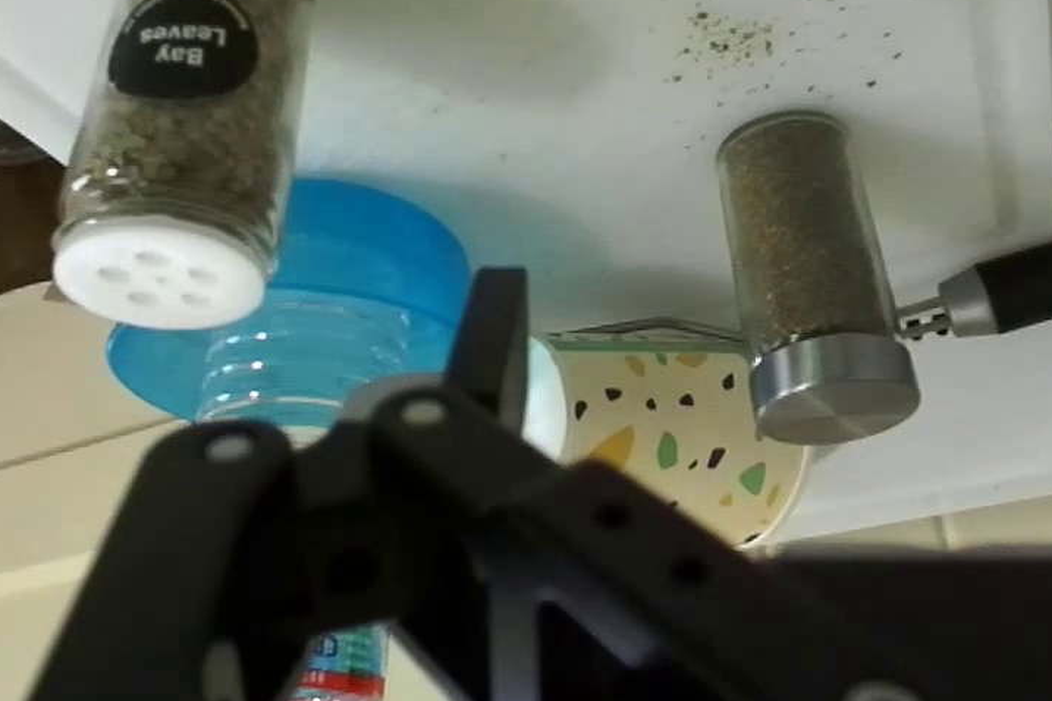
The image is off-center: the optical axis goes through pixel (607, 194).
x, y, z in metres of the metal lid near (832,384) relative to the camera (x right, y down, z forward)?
(0.057, 0.049, 0.276)

